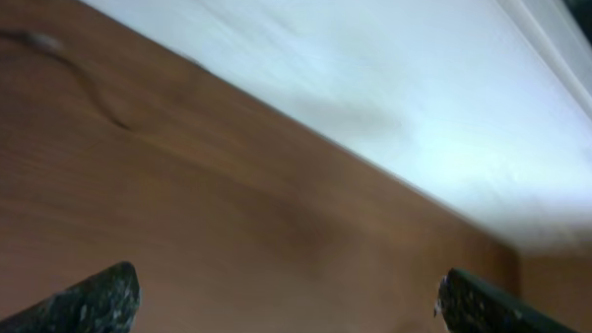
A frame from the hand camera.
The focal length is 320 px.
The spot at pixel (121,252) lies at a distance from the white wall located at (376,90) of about 418 mm.
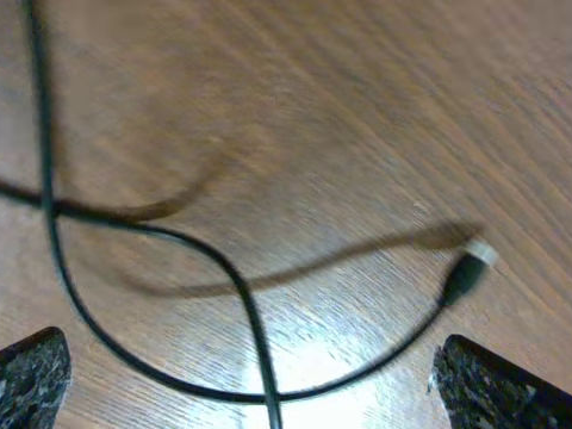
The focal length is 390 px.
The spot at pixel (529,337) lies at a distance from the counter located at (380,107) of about 121 mm.
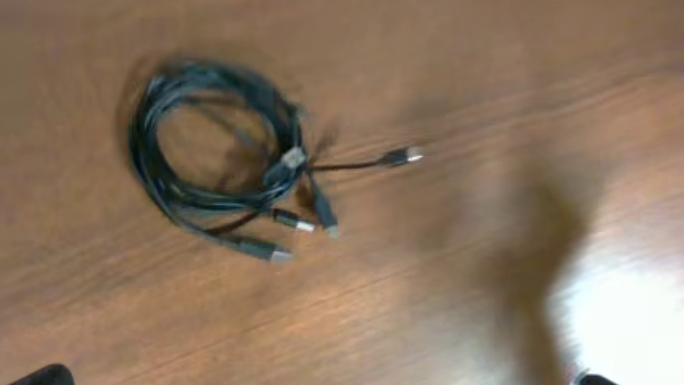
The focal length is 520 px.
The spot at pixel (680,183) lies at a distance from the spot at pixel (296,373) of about 375 mm.
